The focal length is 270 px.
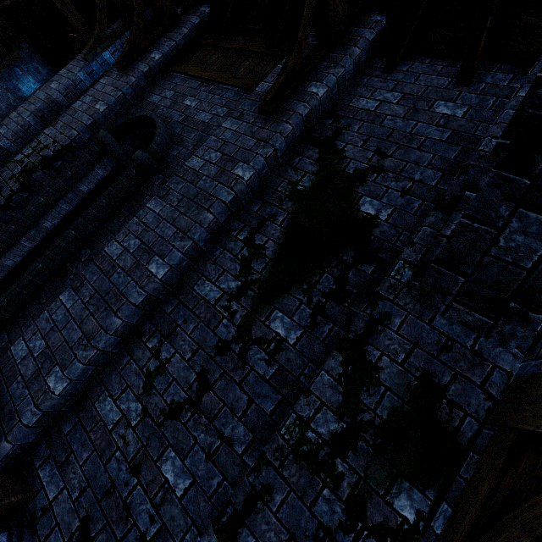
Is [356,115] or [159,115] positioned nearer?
[356,115]

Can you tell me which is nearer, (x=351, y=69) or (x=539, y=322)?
(x=539, y=322)

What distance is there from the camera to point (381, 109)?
3387 millimetres

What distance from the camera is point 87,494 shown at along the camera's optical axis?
246 cm

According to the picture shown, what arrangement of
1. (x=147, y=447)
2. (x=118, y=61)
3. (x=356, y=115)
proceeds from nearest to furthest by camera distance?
(x=147, y=447) < (x=356, y=115) < (x=118, y=61)

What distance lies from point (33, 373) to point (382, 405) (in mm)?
3408

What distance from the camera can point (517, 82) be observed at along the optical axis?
298 cm

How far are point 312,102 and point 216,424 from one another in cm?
376

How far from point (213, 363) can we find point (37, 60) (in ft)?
72.3

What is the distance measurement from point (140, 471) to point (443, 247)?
3175 millimetres

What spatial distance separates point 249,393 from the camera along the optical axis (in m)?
2.42

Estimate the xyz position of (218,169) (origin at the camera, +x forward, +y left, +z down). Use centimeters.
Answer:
(335, 64, -125)

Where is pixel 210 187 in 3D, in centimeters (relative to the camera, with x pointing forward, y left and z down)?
(326, 73, -100)

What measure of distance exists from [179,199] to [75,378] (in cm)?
223

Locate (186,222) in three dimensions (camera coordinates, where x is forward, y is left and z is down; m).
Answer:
(3.13, 0.97, -0.56)

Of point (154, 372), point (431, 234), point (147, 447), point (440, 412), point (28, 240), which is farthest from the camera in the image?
point (28, 240)

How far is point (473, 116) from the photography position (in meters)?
2.96

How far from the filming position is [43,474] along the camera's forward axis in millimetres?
2654

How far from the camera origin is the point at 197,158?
3.55 metres

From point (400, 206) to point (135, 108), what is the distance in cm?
521

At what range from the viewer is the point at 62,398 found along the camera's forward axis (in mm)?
2762

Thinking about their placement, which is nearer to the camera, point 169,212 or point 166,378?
point 166,378

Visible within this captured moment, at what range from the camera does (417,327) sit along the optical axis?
1997 mm
